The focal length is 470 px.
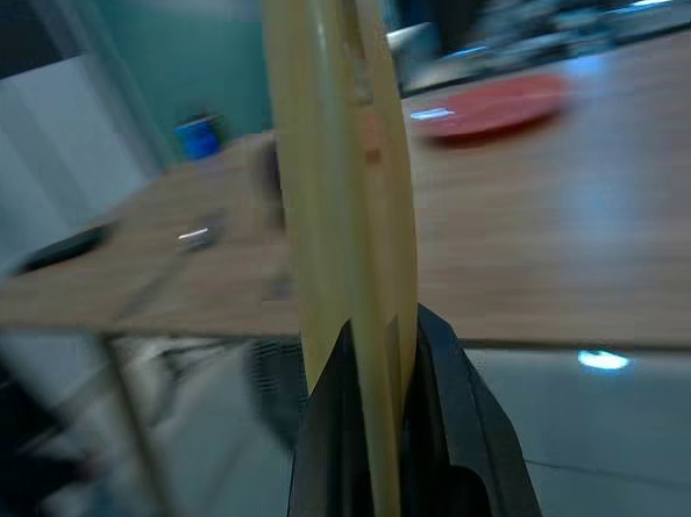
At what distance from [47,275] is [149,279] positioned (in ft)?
0.915

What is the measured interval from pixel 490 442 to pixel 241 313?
14.65 inches

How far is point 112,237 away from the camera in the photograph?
2.556ft

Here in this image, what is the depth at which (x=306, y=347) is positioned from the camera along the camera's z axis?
15.3 cm

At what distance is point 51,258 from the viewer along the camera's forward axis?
29.64 inches

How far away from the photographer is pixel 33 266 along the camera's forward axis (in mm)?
759

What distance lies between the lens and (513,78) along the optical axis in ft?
2.483

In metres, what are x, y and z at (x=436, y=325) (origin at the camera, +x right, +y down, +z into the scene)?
(0.016, 0.012, 0.087)

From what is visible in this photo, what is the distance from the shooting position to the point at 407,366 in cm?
7.8

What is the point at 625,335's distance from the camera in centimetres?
26.3

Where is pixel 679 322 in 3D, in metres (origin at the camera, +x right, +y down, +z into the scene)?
(0.177, 0.034, 0.258)

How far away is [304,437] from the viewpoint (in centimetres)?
6.8

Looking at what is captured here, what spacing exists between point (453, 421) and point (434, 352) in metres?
0.013

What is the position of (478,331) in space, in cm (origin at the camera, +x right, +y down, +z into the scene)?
(8.3, 4.6, 30.2)

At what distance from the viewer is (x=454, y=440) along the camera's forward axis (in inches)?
2.62
